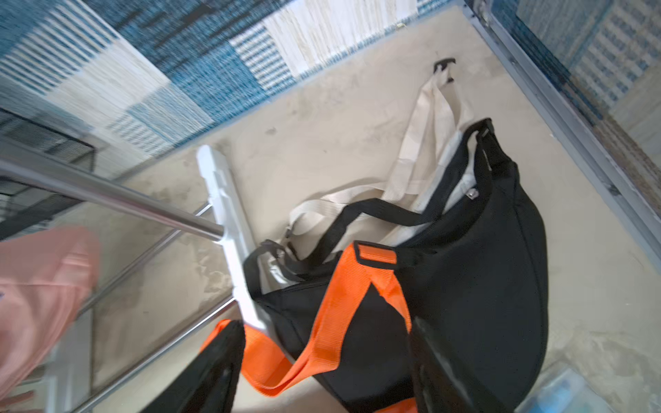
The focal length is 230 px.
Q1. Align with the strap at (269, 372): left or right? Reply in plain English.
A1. Easy: left.

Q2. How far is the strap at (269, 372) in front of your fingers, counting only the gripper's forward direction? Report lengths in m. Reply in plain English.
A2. Approximately 0.091 metres.

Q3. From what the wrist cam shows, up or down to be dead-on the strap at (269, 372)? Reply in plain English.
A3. I'd say down.

